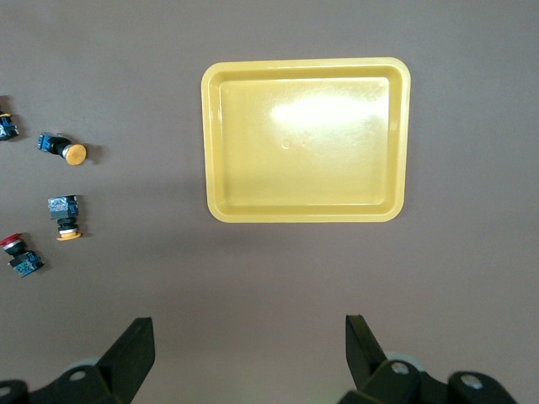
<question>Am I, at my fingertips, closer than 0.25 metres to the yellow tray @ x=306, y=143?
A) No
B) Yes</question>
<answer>A</answer>
